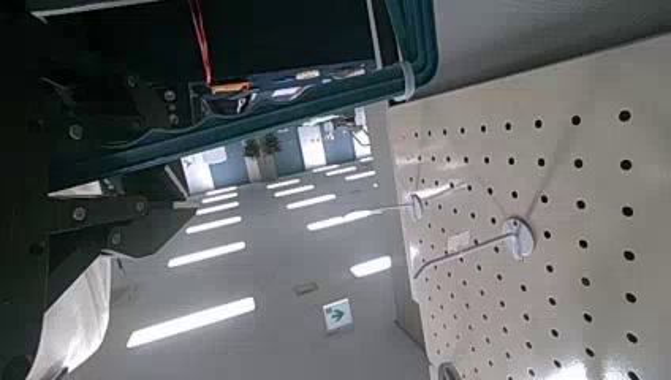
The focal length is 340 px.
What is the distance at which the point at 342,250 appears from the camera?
409.2cm

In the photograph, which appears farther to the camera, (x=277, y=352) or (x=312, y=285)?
(x=312, y=285)

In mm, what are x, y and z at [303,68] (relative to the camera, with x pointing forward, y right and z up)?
(1564, -158, 572)

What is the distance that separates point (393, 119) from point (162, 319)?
3654 mm

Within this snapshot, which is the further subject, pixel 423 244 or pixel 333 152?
pixel 333 152

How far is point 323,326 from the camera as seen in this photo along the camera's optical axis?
2.94 metres

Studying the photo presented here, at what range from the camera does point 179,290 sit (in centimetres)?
378.1

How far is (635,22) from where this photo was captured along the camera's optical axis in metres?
0.20

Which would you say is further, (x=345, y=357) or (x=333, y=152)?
(x=333, y=152)

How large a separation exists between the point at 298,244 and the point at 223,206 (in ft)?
6.94

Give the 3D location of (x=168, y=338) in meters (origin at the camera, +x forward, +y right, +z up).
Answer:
(3.074, -1.524, -1.301)

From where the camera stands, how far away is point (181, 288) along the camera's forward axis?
3.82 m

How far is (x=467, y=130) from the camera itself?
1.071ft

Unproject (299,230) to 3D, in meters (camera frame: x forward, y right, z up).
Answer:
(4.739, -0.520, -0.500)

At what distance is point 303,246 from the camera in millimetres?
4303

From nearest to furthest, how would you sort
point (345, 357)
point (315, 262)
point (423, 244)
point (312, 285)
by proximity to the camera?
point (423, 244), point (345, 357), point (312, 285), point (315, 262)

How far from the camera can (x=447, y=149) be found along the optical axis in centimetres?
36.4

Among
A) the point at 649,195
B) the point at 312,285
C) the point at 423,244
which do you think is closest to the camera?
the point at 649,195

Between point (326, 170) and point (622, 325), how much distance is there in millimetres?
6519

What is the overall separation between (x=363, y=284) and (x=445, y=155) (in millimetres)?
3201

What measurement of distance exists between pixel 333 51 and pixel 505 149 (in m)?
1.49

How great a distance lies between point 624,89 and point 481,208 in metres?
0.16

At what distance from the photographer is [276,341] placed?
2.86m
